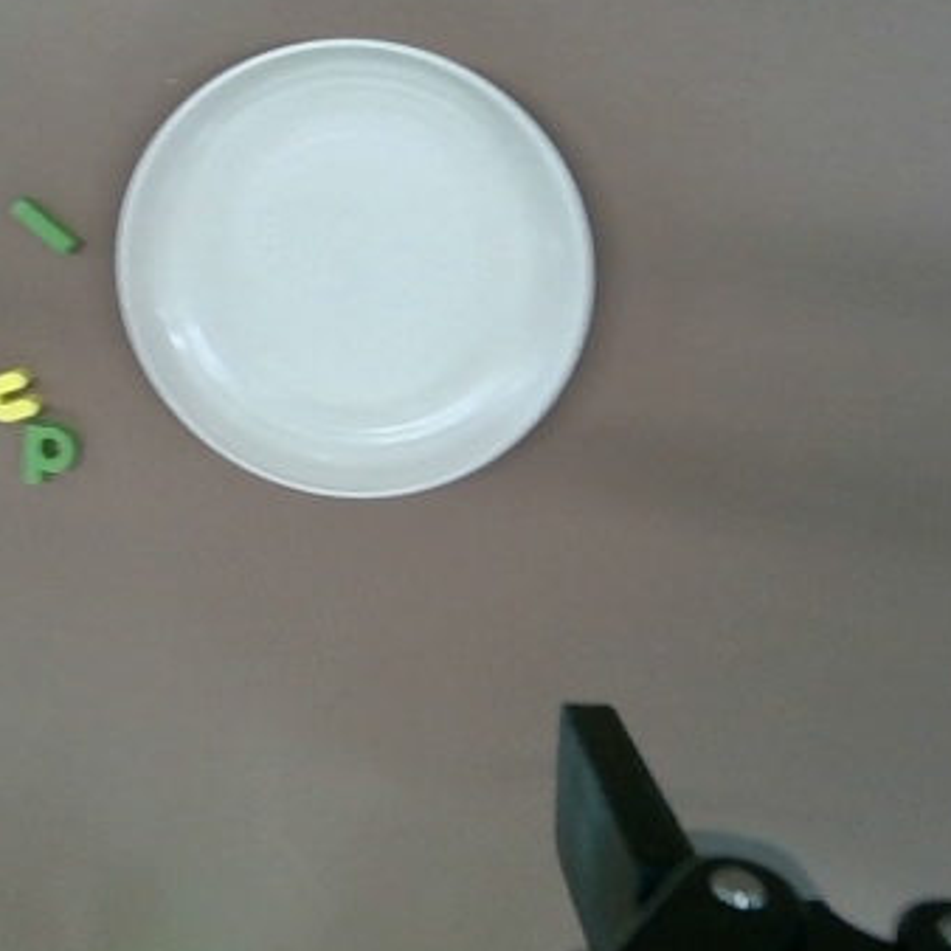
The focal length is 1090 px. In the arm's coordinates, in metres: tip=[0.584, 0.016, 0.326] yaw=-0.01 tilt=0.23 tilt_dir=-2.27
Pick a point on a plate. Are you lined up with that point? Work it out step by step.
Plate: at (358, 243)
Going straight down, the gripper lands at: (398, 253)
Gap right in the image ≈ -0.017 m
Gap up in the image ≈ 0.004 m
Image right, in the arm's axes = (cos(yaw), sin(yaw)) = (cos(-0.01), sin(-0.01)) = (1.000, -0.010)
Image up, in the arm's axes = (-sin(yaw), cos(yaw)) = (0.010, 1.000)
Move = gap right × image right + gap up × image up = -0.017 × (1.000, -0.010) + 0.004 × (0.010, 1.000) = (-0.017, 0.004) m
Target = tip + move = (0.584, 0.016) + (-0.017, 0.004) = (0.567, 0.020) m
Distance to move = √((-0.017)² + 0.004²) = 0.017 m
Lined up (within 0.02 m)? 0.017 < 0.02, so yes
